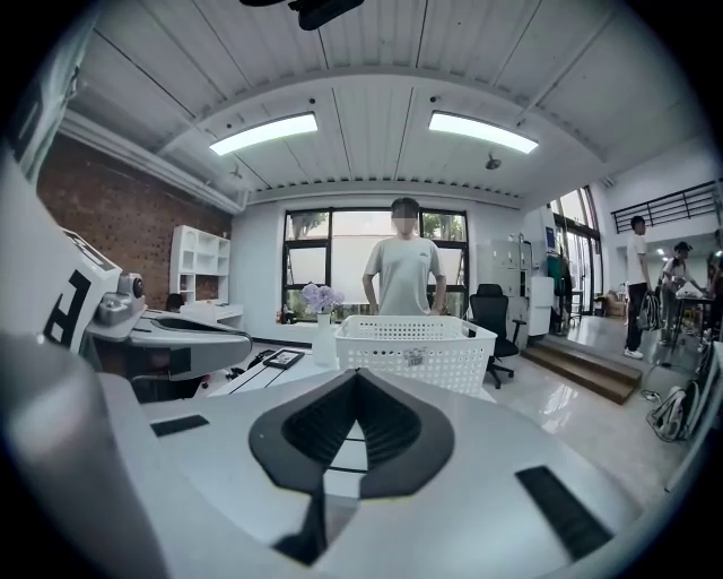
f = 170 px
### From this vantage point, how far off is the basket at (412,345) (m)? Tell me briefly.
0.31 m from the camera.

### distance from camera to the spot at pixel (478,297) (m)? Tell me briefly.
Looks like 2.00 m.

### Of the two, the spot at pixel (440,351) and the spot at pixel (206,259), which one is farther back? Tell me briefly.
The spot at pixel (206,259), by depth.

